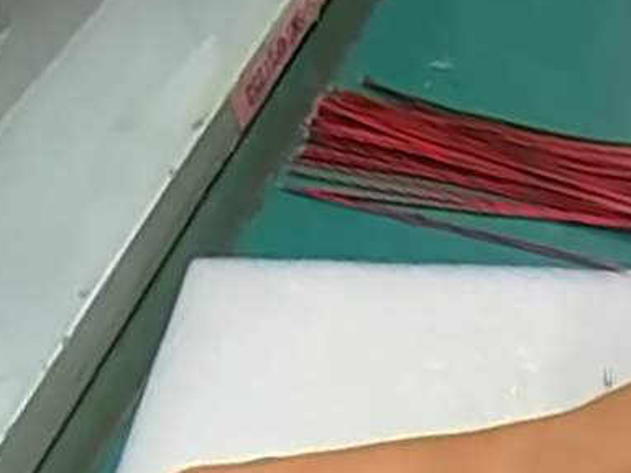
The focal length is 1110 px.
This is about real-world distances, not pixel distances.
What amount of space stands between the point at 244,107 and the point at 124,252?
89mm

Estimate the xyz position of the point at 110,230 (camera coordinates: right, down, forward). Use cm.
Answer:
(-6.6, -0.1, 38.4)

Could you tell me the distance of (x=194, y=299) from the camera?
367 millimetres

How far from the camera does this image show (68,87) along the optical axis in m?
0.443

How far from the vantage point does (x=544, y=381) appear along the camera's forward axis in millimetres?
322

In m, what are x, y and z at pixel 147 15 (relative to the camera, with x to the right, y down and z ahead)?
(-0.065, -0.087, 0.468)

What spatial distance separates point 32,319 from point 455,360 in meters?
0.130

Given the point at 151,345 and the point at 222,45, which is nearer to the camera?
the point at 151,345

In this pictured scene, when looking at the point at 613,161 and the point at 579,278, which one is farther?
the point at 613,161

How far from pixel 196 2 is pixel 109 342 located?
0.550ft

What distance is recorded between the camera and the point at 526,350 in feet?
1.082

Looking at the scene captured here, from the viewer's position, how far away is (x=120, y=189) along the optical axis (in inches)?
15.68

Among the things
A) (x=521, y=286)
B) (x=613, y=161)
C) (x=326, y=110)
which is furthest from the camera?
(x=326, y=110)

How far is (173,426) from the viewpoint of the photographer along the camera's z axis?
1.078ft

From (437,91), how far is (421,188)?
0.063 meters

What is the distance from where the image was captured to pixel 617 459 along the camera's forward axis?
0.176 metres

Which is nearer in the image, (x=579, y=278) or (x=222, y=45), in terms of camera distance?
(x=579, y=278)

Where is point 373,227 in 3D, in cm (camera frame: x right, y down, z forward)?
(2.1, -0.3, 39.8)

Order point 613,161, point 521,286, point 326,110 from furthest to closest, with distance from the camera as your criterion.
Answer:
point 326,110 → point 613,161 → point 521,286

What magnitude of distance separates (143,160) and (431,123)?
10.6 centimetres

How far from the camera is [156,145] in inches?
16.22

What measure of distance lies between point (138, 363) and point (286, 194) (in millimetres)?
89

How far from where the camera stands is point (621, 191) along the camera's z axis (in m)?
0.386
